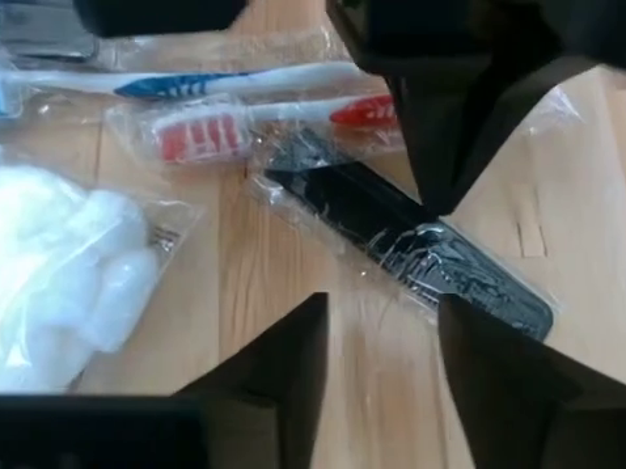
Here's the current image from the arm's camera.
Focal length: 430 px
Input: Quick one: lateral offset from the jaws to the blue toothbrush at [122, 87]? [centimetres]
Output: left by 9.6 centimetres
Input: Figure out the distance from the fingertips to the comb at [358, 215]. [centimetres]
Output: 6.4 centimetres
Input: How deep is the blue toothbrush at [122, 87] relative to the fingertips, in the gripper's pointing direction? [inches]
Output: 3.0 inches
